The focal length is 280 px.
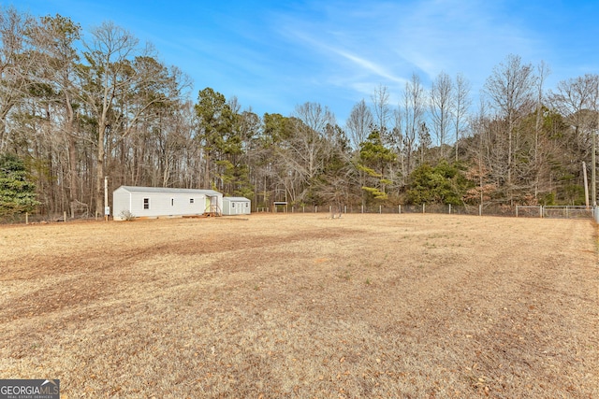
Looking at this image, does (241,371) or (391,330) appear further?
(391,330)

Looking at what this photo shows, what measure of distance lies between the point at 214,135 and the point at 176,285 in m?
28.7

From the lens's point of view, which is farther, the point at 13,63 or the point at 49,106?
the point at 49,106

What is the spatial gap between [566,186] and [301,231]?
30079 millimetres

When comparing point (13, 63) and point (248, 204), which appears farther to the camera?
point (248, 204)

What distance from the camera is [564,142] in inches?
1053

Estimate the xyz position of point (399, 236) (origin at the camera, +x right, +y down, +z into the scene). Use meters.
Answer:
(3.85, 1.45, 10.62)

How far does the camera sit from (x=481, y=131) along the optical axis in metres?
29.8

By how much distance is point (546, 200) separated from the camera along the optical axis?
76.6 ft

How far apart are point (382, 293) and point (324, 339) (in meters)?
1.71

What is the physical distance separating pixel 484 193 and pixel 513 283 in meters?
25.3

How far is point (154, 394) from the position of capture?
2041 mm

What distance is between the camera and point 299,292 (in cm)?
434

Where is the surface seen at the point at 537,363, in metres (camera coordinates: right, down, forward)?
(2.10, 1.45, 2.42)

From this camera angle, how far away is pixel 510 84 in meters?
25.5

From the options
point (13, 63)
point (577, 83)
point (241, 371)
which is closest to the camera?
point (241, 371)

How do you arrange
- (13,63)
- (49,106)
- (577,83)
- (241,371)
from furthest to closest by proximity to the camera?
1. (577,83)
2. (49,106)
3. (13,63)
4. (241,371)

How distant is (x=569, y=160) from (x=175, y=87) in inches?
1494

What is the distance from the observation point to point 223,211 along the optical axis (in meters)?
27.6

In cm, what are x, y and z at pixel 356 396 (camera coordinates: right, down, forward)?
(42, 146, 203)

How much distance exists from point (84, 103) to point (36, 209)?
878 centimetres

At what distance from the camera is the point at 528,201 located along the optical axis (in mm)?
23656

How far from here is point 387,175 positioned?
3186cm
